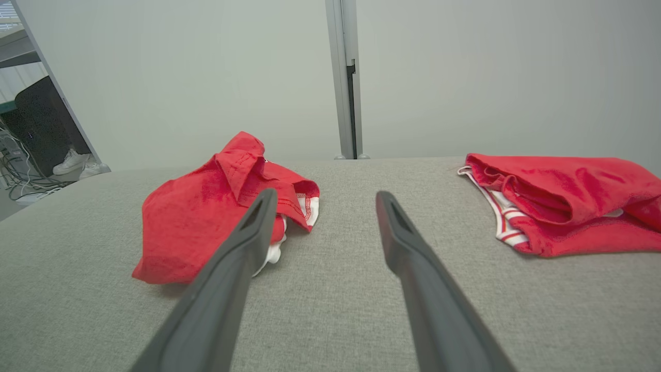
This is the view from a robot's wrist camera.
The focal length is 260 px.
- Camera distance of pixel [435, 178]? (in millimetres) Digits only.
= 349
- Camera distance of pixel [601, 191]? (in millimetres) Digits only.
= 227
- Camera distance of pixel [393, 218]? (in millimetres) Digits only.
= 90
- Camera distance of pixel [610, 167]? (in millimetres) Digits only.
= 287
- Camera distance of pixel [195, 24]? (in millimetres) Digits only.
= 631
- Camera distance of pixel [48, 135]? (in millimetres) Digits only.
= 1518
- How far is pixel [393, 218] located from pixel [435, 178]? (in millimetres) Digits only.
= 288
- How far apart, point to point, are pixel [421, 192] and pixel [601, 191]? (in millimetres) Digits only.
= 168
